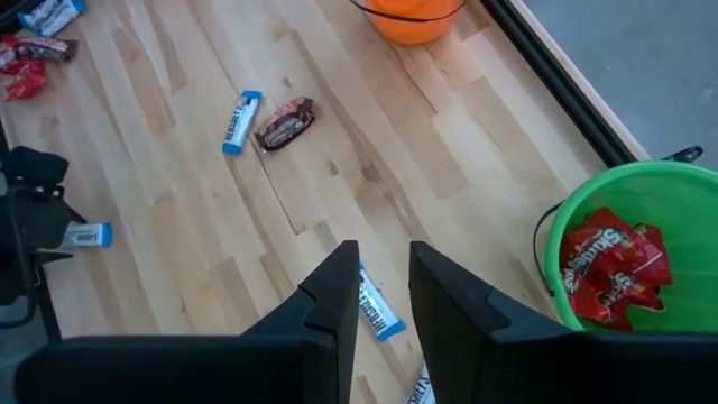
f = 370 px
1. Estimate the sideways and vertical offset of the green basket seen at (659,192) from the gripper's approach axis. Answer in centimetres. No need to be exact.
25 centimetres right, then 5 centimetres down
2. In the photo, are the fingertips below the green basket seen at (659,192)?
yes
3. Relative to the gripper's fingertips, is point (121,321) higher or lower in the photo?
lower
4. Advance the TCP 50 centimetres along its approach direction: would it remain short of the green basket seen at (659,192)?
no
